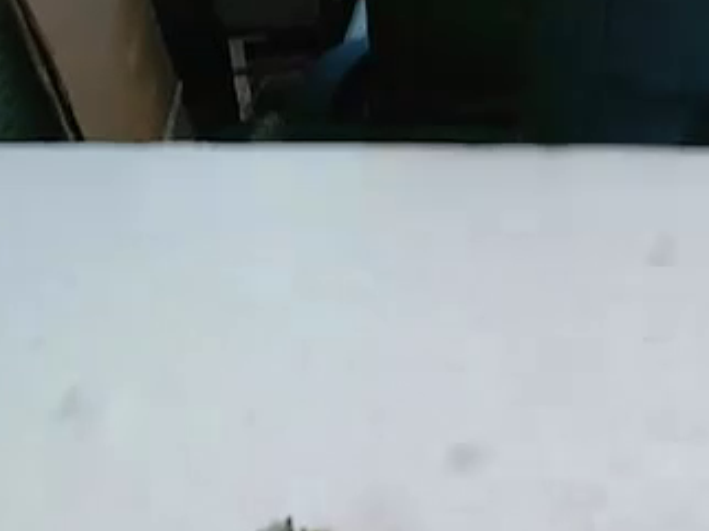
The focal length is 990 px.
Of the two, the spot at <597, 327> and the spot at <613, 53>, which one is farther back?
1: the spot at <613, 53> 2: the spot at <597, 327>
1: the spot at <613, 53>
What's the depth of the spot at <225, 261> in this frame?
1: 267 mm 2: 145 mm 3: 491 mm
3: 491 mm
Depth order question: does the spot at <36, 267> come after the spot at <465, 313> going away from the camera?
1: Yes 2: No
1: Yes
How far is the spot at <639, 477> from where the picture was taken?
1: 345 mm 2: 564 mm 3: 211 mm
1: 345 mm
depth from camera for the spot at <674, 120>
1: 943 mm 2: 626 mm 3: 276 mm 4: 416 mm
2: 626 mm
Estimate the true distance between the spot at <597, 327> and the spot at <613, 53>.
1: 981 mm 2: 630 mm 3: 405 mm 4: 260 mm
4: 260 mm
